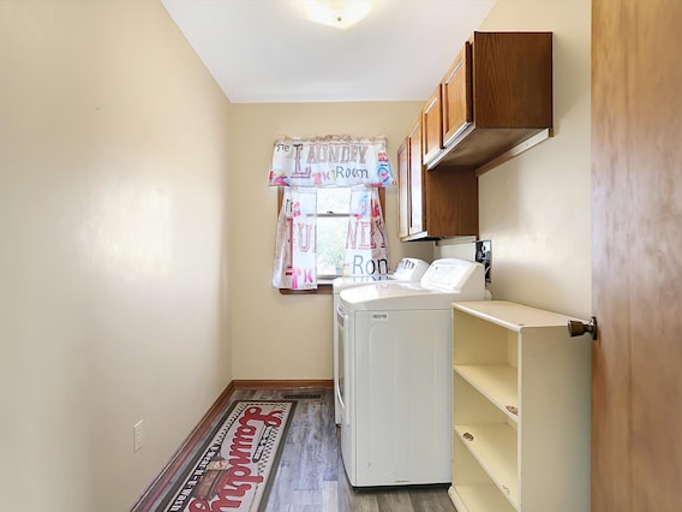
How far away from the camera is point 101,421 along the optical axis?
1.40m

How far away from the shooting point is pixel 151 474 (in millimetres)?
1801

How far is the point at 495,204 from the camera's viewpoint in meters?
2.08

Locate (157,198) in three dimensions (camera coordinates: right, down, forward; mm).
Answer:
(-951, -296, 1942)

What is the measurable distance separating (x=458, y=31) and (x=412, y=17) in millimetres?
346

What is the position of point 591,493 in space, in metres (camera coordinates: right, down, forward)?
(0.70, 0.67, 1.08)

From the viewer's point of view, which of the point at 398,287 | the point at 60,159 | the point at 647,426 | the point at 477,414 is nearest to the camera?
the point at 647,426

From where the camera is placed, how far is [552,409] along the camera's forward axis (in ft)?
3.92

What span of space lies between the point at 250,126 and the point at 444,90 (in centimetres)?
205

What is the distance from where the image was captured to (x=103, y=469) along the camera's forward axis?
1.42 metres

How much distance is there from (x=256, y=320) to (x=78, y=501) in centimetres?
212

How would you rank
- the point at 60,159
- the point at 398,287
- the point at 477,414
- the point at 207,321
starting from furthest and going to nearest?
the point at 207,321
the point at 398,287
the point at 477,414
the point at 60,159

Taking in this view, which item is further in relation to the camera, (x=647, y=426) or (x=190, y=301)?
(x=190, y=301)

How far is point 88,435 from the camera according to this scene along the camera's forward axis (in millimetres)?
1323

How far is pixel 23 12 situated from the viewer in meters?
1.06

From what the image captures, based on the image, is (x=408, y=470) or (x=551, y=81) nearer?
(x=551, y=81)

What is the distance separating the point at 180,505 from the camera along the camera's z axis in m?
1.77

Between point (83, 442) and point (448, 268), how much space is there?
186 cm

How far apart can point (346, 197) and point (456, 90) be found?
6.01ft

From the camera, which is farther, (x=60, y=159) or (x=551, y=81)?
(x=551, y=81)

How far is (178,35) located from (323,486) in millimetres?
2640

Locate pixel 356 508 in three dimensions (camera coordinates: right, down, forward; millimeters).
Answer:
(69, 1180, 1765)

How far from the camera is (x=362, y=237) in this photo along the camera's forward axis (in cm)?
329
